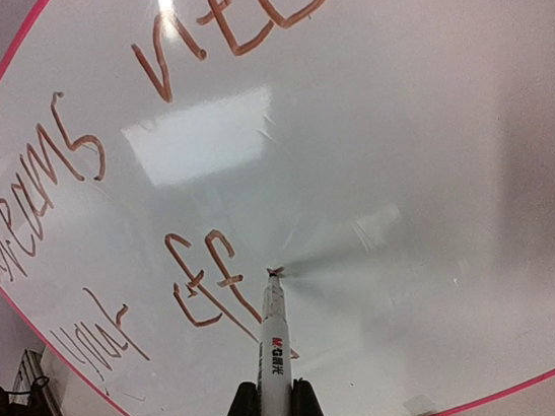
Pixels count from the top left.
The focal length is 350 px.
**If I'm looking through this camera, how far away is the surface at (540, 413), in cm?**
14.7 cm.

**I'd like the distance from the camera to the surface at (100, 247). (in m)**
It's 0.164 m away.

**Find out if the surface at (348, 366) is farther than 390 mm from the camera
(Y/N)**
N

